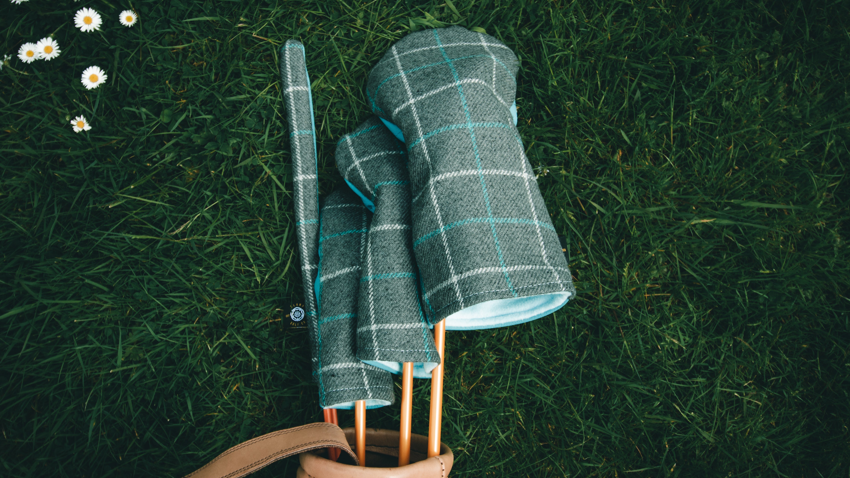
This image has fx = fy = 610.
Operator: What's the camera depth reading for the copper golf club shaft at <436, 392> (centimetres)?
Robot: 56.1 centimeters.
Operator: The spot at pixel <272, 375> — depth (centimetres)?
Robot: 67.1 centimeters.
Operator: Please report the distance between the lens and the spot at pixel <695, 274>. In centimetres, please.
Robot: 70.2 centimeters.
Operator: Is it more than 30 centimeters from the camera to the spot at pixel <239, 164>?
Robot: Yep.
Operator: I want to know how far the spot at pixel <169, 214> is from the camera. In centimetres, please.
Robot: 67.1 centimeters.
